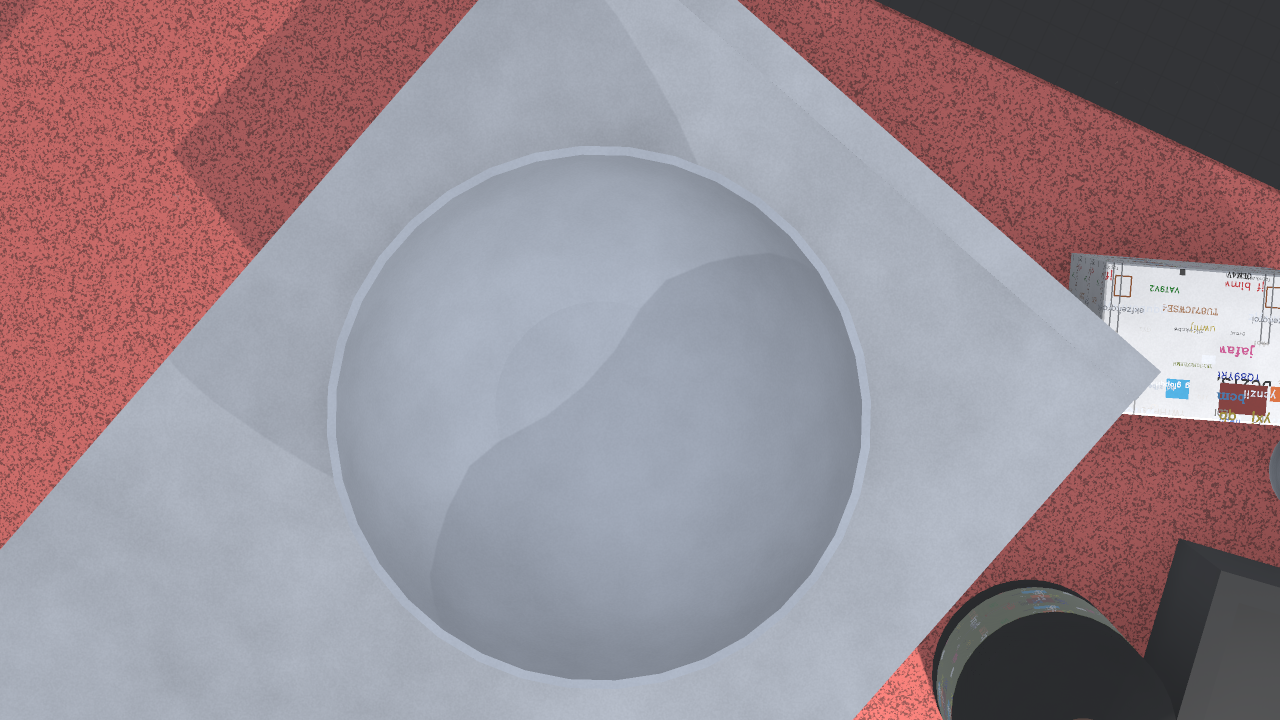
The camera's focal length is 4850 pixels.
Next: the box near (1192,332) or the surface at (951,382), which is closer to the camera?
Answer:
the surface at (951,382)
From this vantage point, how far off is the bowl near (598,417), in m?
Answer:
1.71m
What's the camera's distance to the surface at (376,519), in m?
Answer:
1.66m
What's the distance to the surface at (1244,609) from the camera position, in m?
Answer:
2.21m
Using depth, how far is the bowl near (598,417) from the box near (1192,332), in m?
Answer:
0.41m
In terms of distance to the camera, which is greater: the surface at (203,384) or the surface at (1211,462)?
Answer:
the surface at (1211,462)
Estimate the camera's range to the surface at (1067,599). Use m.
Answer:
2.13m
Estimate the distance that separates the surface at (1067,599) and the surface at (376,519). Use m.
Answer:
0.55m
